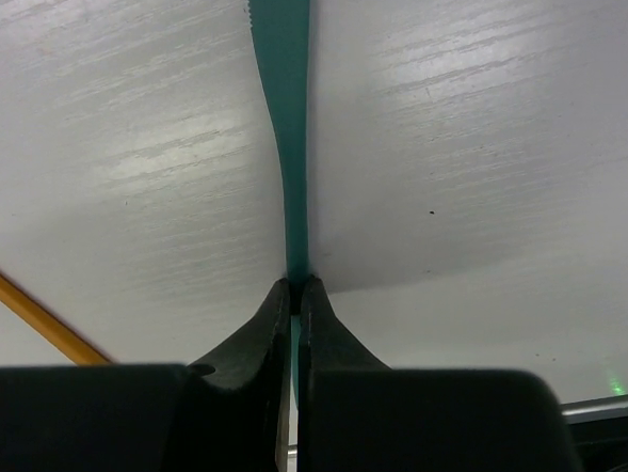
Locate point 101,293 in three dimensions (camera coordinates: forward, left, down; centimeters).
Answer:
(15.7, 7.9, 2.1)

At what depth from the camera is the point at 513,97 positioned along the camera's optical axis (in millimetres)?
114

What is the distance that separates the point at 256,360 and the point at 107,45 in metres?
0.089

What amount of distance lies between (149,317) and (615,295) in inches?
6.95

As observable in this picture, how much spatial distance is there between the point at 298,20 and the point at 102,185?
0.078m

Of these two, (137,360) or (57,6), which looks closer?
(57,6)

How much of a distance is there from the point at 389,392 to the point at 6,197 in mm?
147

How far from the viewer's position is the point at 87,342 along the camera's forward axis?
0.173m

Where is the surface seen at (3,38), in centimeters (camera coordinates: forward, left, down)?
(10.7, 8.0, -5.0)

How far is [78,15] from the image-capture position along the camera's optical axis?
10.4 centimetres

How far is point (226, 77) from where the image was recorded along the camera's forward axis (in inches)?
4.40

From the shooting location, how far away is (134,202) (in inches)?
5.29

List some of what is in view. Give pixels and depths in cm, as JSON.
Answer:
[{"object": "teal knife", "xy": [284, 137], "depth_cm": 11.8}, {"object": "orange knife", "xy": [26, 312], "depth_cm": 15.8}]

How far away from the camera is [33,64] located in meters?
0.111

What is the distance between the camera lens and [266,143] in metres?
0.122

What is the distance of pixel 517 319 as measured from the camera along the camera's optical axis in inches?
6.37

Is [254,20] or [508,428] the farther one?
[254,20]

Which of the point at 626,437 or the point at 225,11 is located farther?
the point at 626,437
